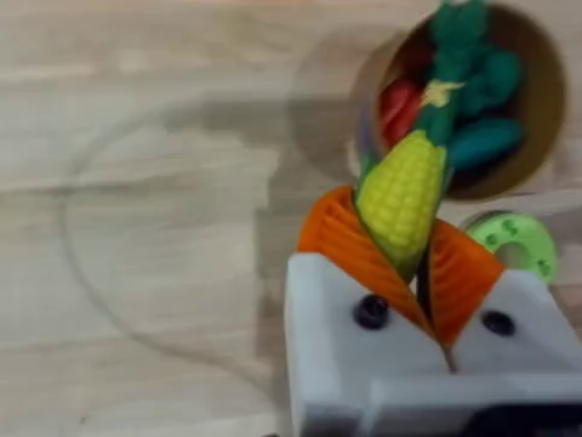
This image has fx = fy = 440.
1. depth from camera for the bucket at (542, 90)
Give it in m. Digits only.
0.379
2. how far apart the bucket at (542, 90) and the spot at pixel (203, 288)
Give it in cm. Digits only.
33.9
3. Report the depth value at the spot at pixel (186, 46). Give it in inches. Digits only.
16.3
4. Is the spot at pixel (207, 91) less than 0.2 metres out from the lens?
No
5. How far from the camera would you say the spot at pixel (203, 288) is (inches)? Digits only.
15.8
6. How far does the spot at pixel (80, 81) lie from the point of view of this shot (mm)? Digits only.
403
